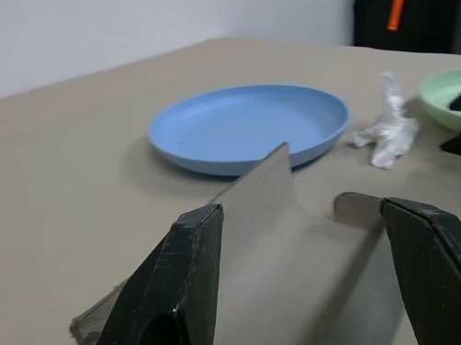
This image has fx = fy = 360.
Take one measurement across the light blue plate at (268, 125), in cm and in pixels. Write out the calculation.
Actual size ≈ 18.0 cm
Edges: (153, 145), (349, 112)
Apparent size = √((349 - 153)² + (145 - 112)²) = 199 px
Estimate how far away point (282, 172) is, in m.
0.221
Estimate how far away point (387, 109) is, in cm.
30.6
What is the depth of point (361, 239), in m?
0.212
